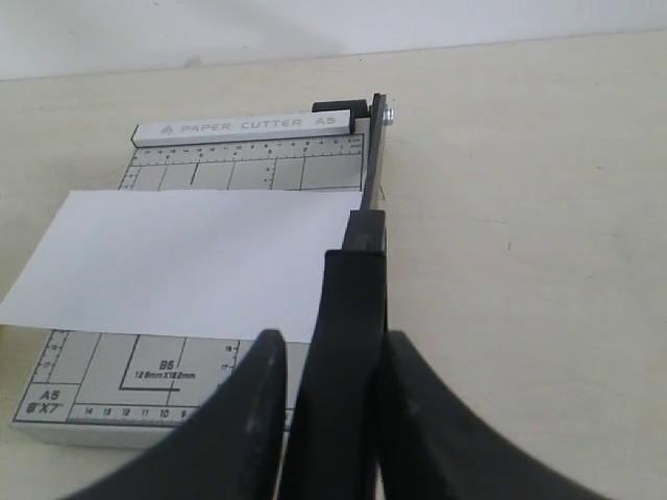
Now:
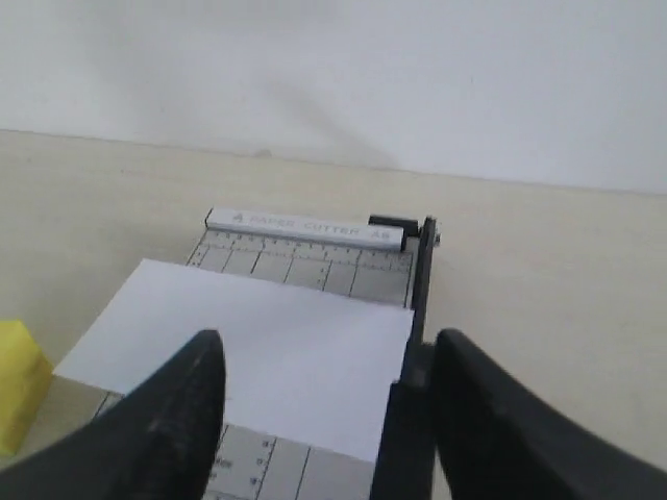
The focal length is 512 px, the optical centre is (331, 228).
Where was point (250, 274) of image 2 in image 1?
[189, 186]
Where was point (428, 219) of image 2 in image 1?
[377, 95]
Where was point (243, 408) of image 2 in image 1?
[199, 322]
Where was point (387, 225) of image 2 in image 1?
[331, 110]
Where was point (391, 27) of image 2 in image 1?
out of view
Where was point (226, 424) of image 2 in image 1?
[184, 337]
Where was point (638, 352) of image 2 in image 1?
[613, 194]
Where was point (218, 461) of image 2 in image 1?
[179, 375]
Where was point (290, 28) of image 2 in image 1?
out of view
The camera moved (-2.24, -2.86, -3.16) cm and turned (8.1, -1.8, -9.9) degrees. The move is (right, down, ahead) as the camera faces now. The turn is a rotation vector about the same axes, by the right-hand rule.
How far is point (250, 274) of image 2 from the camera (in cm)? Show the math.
Same point in image 1: (189, 186)
Lens distortion: small
Without the rotation = (189, 186) rotated by (-8.1, 1.8, 9.9) degrees = (210, 236)
Shift in x = 210 - 250 = -40 px
Pixels from centre = 210 - 331 = -121 px
Depth = (focal length * move right - pixels from centre * move ahead) / shift = (512 * (-2.24) - (-121) * (-3.16)) / (-40) = (-1146.88 - 382.36) / (-40) = -1529.24 / (-40) = 38.2 cm
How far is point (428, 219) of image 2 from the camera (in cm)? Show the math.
Same point in image 1: (377, 95)
Lens distortion: small
Without the rotation = (377, 95) rotated by (-8.1, 1.8, 9.9) degrees = (407, 180)
Shift in y = 180 - 219 = -39 px
Pixels from centre = 180 - 228 = -48 px
Depth = (focal length * move down - pixels from centre * move ahead) / shift = (512 * (-2.86) - (-48) * (-3.16)) / (-39) = (-1464.32 - 151.68) / (-39) = -1616 / (-39) = 41.4 cm
